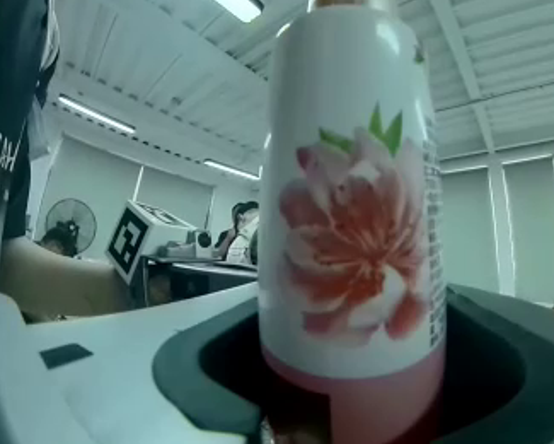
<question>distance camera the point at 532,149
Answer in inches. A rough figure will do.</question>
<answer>~90 in</answer>
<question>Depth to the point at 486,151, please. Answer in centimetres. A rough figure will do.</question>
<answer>~268 cm</answer>
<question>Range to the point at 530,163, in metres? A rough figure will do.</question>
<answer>~2.34 m</answer>
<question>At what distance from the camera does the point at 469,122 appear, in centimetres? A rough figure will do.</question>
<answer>~241 cm</answer>
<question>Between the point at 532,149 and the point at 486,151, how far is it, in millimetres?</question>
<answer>~694 mm</answer>
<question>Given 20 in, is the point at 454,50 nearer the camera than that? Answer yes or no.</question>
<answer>No</answer>
